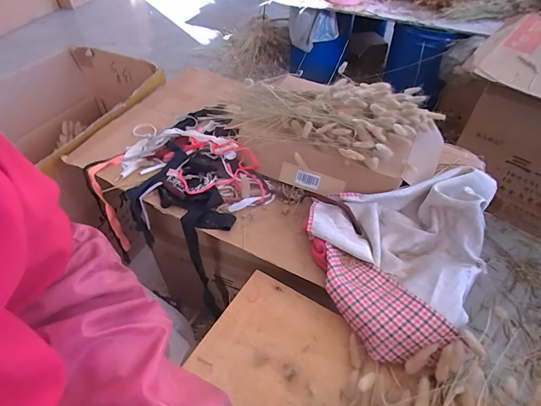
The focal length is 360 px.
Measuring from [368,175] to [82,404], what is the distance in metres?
0.566

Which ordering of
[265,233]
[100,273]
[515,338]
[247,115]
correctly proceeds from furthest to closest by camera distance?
[515,338]
[247,115]
[265,233]
[100,273]

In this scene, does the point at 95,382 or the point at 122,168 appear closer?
the point at 95,382

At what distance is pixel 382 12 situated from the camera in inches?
58.71

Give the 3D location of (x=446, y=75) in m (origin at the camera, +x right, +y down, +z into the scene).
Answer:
(0.727, -0.526, 1.465)

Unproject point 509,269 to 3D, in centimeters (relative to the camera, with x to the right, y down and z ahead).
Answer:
(79.9, 22.2, 118.9)

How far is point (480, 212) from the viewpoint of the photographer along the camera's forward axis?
57.4 centimetres

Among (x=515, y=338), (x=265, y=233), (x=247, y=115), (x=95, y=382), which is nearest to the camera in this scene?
(x=95, y=382)

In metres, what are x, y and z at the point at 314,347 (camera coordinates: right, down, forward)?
(0.068, 0.225, 0.553)

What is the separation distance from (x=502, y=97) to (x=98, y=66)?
4.299ft

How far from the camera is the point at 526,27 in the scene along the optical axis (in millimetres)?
1081

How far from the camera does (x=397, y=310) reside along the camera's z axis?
0.525 m

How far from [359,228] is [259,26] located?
222.7 centimetres

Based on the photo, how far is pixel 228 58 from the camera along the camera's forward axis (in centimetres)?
230.3

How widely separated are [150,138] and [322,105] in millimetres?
410

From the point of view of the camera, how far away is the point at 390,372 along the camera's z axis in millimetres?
520

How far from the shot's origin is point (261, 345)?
559mm

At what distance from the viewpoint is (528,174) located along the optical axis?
113.6 cm

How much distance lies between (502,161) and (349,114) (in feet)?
2.609

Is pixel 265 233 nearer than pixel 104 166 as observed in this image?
Yes

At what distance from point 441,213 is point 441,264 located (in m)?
0.095

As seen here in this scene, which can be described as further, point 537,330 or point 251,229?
point 537,330

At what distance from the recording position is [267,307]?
1.975ft
